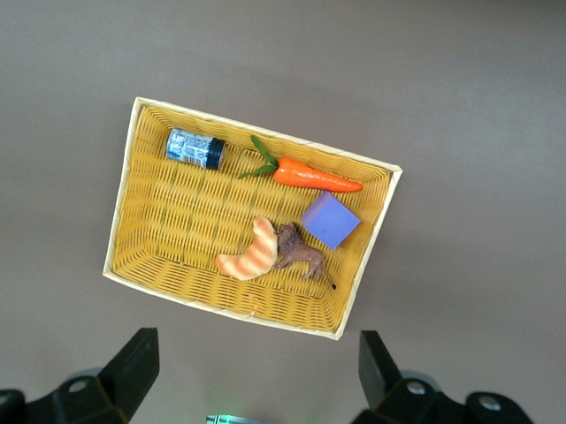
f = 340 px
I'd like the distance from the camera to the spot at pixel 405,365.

24.6in

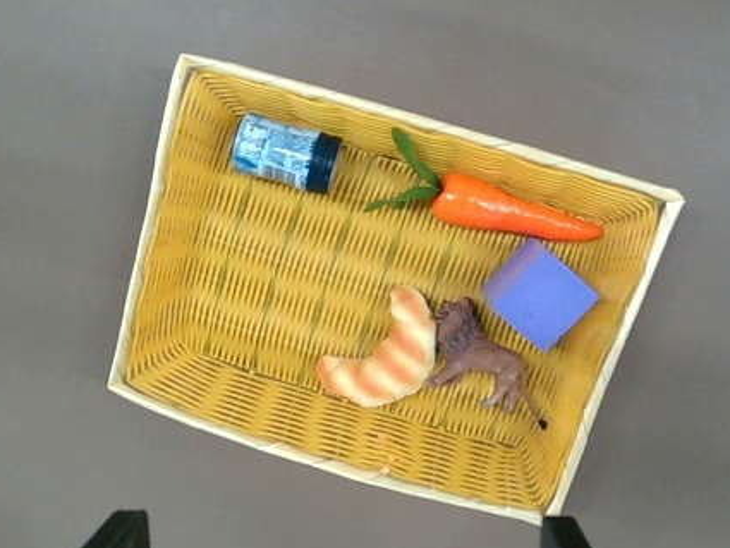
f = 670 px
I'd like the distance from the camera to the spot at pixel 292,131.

20.3in

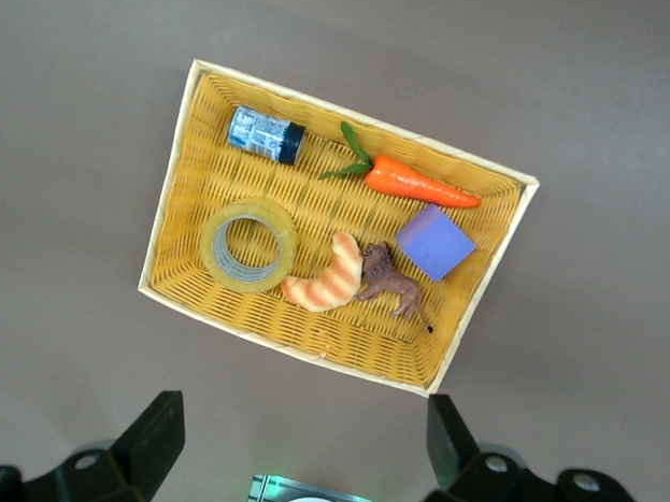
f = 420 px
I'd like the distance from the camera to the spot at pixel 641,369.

21.8in

